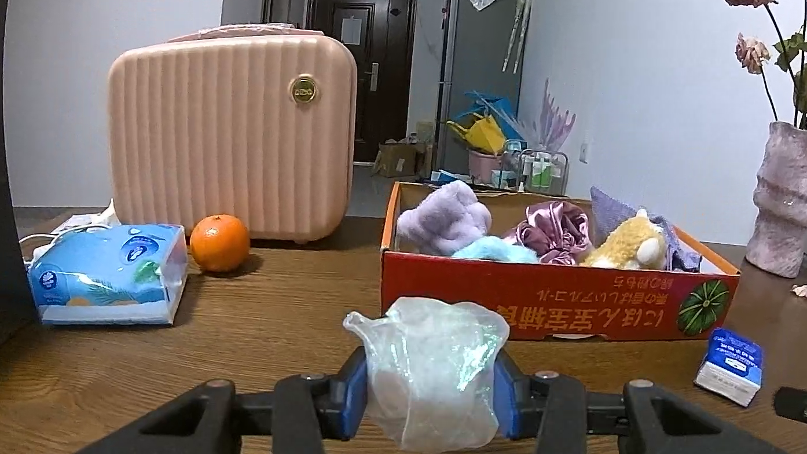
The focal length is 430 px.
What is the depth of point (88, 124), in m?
2.197
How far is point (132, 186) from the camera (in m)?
0.417
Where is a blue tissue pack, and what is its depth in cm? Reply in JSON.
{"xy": [120, 274], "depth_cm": 27.5}
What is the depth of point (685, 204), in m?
1.115
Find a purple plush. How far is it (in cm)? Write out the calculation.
Location: (451, 217)
Endpoints: (414, 244), (477, 200)
Span in pixels = √((477 − 414)² + (244 − 200)²) = 77 px
Real span ≈ 6.2 cm
Depth = focal length × real span ÷ span in pixels = 430 × 6.2 ÷ 77 = 34.6 cm
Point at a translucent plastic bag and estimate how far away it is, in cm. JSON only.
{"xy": [432, 353], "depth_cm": 13.0}
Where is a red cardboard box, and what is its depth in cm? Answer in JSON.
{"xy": [544, 301], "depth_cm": 32.2}
